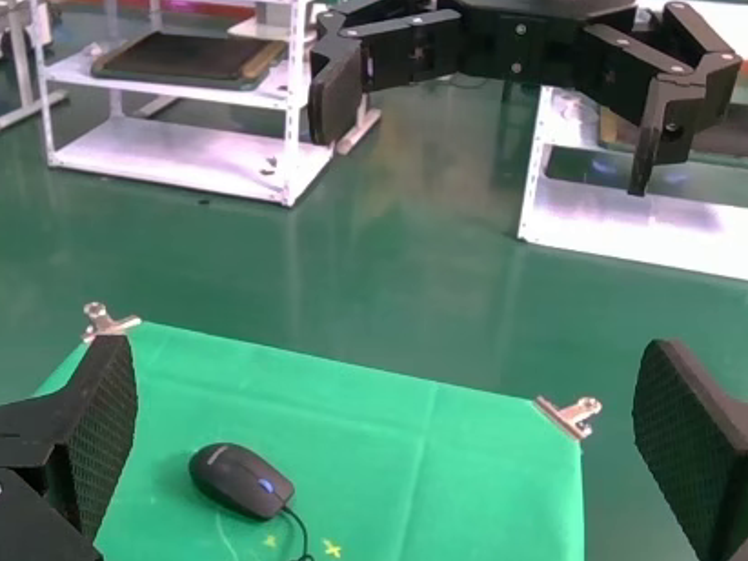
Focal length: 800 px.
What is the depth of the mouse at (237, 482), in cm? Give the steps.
True size ~ 5.0 cm
Edge pixels: (222, 503), (257, 456)
Size in pixels = sqrt((257 - 222)**2 + (503 - 456)**2) = 59 px
Depth = focal length * true size / size in pixels = 800 * 5.0 / 59 = 67.8 cm
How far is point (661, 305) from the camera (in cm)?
231.6
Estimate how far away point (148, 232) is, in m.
2.545
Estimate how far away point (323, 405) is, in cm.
81.8
